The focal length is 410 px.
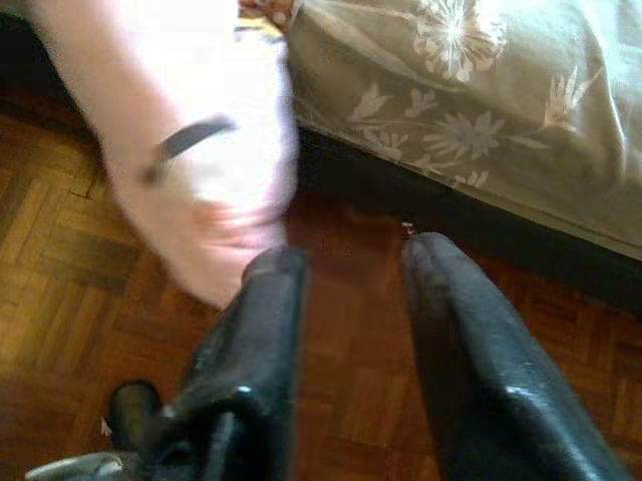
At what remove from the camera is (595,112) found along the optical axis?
0.45 meters

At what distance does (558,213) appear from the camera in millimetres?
600

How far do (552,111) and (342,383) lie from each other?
581mm

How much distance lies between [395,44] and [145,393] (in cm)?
63.1

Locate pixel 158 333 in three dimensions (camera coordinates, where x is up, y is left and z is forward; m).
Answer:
(-0.164, 0.272, 0.688)

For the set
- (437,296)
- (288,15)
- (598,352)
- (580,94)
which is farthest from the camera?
(598,352)

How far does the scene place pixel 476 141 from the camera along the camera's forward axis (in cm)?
49.4

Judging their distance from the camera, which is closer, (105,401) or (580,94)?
(580,94)

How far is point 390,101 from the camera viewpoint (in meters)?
0.45

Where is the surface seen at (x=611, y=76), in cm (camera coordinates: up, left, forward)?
(18.5, -33.7, 45.6)

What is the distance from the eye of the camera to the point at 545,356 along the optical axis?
2.40 inches

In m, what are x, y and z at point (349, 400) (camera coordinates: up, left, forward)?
(-0.317, -0.062, 0.780)

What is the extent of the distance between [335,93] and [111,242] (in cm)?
46.5

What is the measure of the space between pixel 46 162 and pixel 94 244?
15.3cm

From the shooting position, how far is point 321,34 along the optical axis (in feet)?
1.24

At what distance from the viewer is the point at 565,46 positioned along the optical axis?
428 mm

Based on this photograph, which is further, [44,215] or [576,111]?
[44,215]

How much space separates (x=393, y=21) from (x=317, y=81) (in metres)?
0.10

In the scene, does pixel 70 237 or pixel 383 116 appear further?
pixel 70 237

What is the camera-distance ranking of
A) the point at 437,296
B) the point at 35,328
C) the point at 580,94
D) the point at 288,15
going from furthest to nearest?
1. the point at 35,328
2. the point at 580,94
3. the point at 288,15
4. the point at 437,296

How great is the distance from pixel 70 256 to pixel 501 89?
0.67 m

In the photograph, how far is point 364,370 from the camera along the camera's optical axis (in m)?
0.80

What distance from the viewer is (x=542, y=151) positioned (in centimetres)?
48.7
